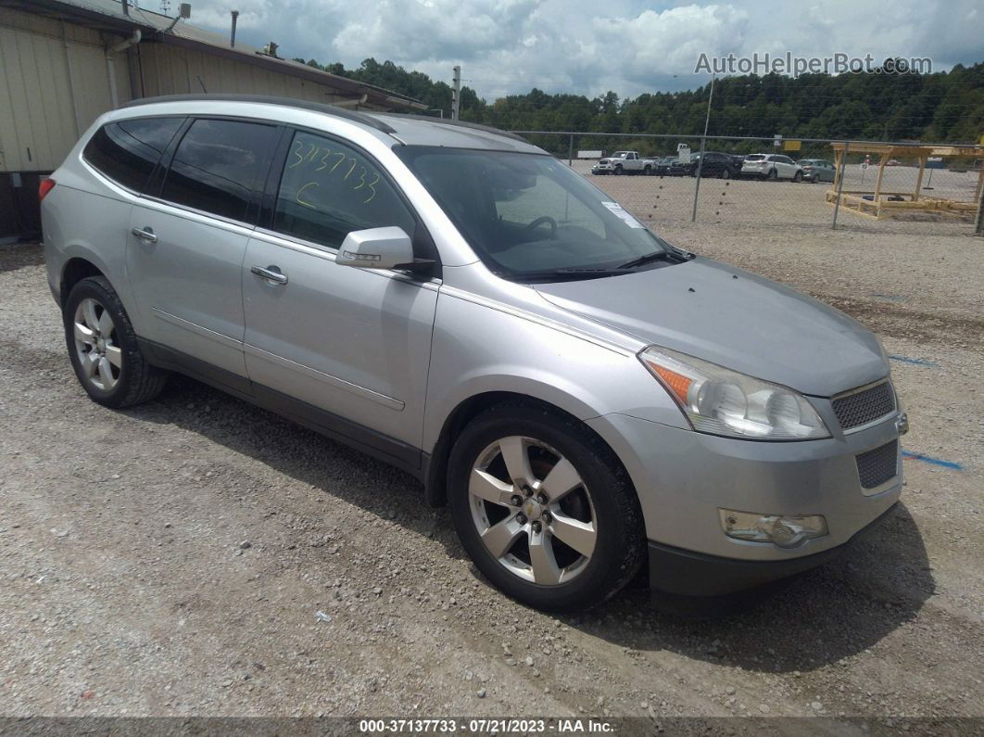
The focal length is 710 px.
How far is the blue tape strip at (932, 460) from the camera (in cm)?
425.8
